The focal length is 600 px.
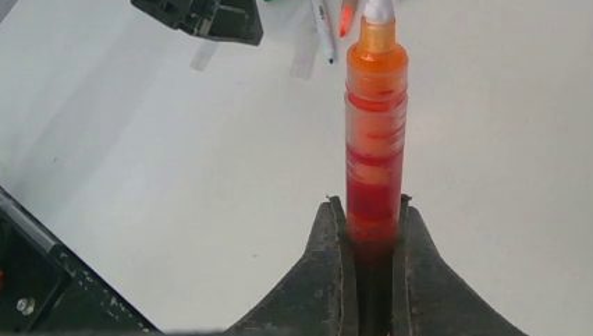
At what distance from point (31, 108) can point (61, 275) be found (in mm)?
210

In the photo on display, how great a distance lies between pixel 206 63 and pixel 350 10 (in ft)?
0.47

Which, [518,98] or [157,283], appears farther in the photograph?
[157,283]

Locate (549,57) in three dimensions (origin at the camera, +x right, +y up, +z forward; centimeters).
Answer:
(17.0, 7.4, 38.3)

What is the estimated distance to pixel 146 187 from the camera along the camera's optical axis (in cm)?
52.3

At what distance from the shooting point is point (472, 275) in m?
0.36

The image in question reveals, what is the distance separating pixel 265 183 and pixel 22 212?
25.8cm

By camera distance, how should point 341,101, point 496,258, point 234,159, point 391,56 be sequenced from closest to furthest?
point 391,56 < point 496,258 < point 341,101 < point 234,159

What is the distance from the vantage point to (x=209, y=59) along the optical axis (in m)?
0.55

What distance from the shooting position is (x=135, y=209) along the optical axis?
1.701 ft

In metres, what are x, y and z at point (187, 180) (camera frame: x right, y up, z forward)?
(-0.086, -0.010, 0.503)

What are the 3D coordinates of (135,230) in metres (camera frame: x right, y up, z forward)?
(-0.127, -0.050, 0.510)

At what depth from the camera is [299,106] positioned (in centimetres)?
47.3

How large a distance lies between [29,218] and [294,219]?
0.28m

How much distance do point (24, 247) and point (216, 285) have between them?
202mm

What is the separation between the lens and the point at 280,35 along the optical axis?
0.51 meters

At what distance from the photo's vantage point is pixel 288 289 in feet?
0.30

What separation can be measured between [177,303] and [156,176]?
11.4 centimetres

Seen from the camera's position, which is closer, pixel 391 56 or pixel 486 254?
pixel 391 56

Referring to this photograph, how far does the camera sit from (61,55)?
65.7cm

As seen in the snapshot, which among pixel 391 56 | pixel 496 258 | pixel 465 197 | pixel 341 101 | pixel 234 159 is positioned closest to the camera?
pixel 391 56

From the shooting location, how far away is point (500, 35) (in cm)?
40.9

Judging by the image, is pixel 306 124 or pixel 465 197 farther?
pixel 306 124
